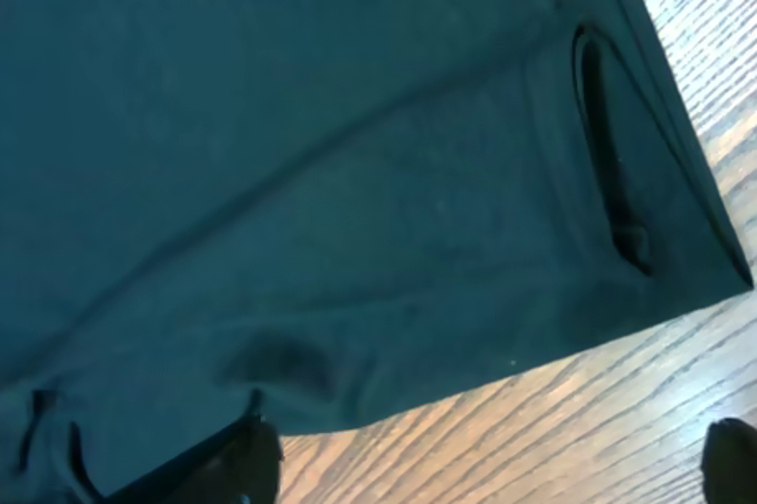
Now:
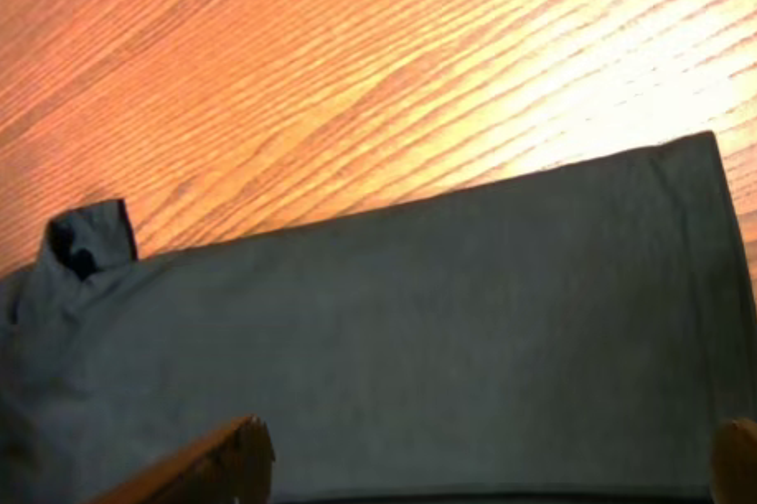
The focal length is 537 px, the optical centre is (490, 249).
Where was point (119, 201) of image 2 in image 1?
out of view
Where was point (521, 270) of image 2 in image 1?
[220, 60]
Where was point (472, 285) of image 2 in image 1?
[195, 100]
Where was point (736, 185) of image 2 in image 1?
out of view
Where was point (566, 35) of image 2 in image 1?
out of view
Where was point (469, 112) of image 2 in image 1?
out of view
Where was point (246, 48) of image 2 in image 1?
out of view
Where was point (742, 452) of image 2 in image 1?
on the gripper
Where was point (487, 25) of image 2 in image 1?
out of view
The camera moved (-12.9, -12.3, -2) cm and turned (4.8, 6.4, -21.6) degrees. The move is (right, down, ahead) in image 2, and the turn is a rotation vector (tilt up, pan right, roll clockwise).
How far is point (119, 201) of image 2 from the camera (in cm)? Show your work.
In image 1: out of view, so can't triangulate
Estimated depth ≈ 34.2 cm
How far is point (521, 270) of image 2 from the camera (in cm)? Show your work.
In image 1: (220, 60)
Lens distortion: small
Without the rotation = (220, 60) rotated by (-4.8, -6.4, 21.6) degrees = (237, 1)
Disparity in x = 237 - 521 = -284 px
Pixels from centre = 237 - 490 = -253 px
Depth = (focal length × move right - pixels from centre × move ahead) / disparity = (537 × (-12.9) - (-253) × (-2)) / (-284) = (-6927.3 - 506) / (-284) = -7433.3 / (-284) = 26.2 cm
